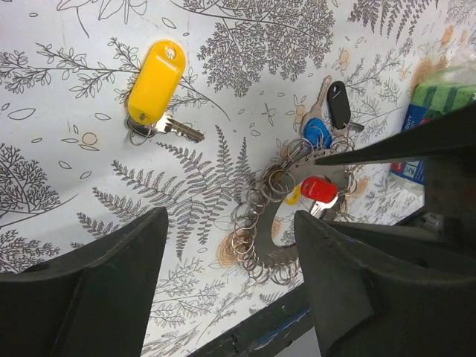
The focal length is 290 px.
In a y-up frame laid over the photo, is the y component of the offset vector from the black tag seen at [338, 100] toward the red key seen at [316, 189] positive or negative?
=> Negative
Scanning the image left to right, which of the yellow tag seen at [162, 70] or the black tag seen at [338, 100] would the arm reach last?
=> The black tag
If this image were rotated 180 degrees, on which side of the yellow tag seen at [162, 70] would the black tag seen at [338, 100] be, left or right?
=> Left
